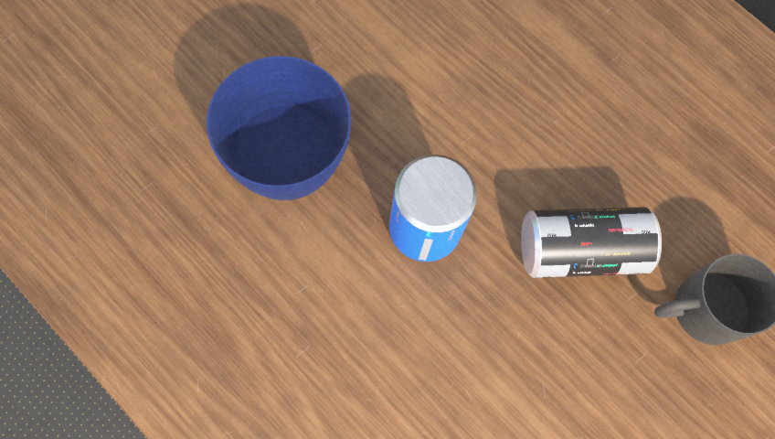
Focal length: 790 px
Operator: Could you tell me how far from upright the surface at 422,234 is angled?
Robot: 0°
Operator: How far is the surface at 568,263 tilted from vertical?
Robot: 37°
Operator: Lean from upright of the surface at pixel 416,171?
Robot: 90°
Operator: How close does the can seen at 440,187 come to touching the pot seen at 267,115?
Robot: 6.1 centimetres
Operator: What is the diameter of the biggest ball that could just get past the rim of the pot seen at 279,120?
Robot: 13.2 centimetres
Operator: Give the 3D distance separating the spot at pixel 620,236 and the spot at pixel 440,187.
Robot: 18.2 centimetres
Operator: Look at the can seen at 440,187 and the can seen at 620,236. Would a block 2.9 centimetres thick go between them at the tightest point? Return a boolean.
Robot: true
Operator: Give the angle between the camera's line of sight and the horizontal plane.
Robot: 72°
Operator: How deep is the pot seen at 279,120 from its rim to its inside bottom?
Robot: 7.5 centimetres
